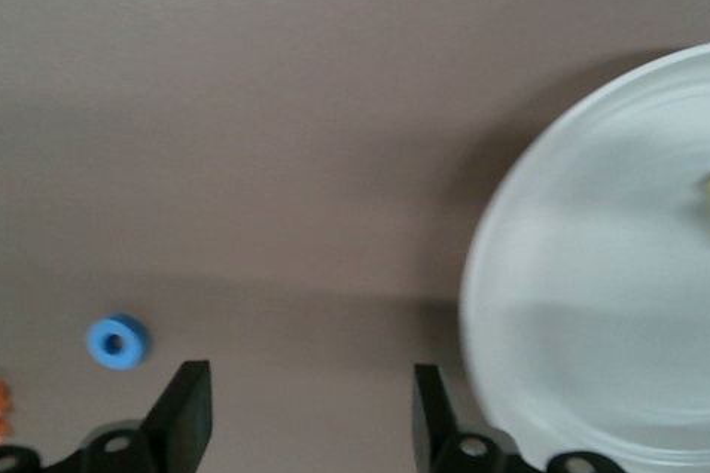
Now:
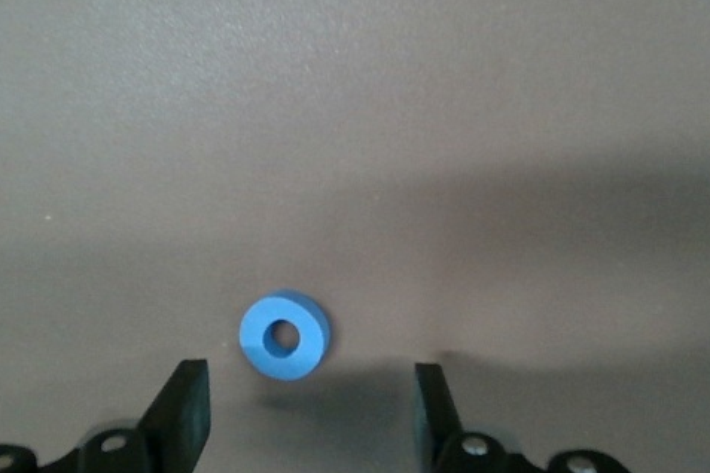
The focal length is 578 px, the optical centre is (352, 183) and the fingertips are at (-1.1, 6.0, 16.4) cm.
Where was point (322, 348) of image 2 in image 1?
[141, 350]
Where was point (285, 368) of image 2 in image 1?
[114, 362]
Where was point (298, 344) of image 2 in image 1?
[125, 348]
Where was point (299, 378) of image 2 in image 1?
[129, 368]
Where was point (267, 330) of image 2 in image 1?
[105, 338]
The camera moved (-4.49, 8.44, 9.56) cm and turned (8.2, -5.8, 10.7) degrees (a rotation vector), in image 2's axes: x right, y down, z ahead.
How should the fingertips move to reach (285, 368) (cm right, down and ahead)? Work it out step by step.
Match in image 1: (114, 362)
Lens distortion: small
With the camera's turn undone = (114, 362) rotated by (-8.2, 5.8, -10.7) degrees = (213, 487)
Disparity in y = 487 − 368 = 119 px
Pixels from centre = 487 − 183 = 304 px
Depth = (focal length × move down − pixels from centre × move ahead) / disparity = (578 × 8.44 − 304 × 9.56) / 119 = (4878.32 − 2906.24) / 119 = 1972.08 / 119 = 16.6 cm
Right of the camera = (x − centre x) × depth / focal length = (285 − 352) × 16.6 / 578 = -1.9 cm
Down from the camera = (y − centre y) × depth / focal length = (368 − 183) × 16.6 / 578 = 5.3 cm
From the fingertips = (right, down, depth) − fingertips = (-1.9, 5.3, 16.6) − (-1.1, 6.0, 16.4) = (-0.8, -0.7, 0.2) cm
Between the fingers? yes
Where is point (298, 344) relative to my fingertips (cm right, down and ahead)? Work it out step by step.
Match in image 1: (125, 348)
Lens distortion: small
With the camera's turn undone = (125, 348) rotated by (-8.2, 5.8, -10.7) degrees = (222, 470)
Disparity in y = 470 − 344 = 126 px
Pixels from centre = 470 − 183 = 287 px
Depth = (focal length × move down − pixels from centre × move ahead) / disparity = (578 × 8.44 − 287 × 9.56) / 126 = (4878.32 − 2743.72) / 126 = 2134.6 / 126 = 16.9 cm
Right of the camera = (x − centre x) × depth / focal length = (298 − 352) × 16.9 / 578 = -1.6 cm
Down from the camera = (y − centre y) × depth / focal length = (344 − 183) × 16.9 / 578 = 4.7 cm
From the fingertips = (right, down, depth) − fingertips = (-1.6, 4.7, 16.9) − (-1.1, 6.0, 16.4) = (-0.5, -1.3, 0.5) cm
Between the fingers? maybe
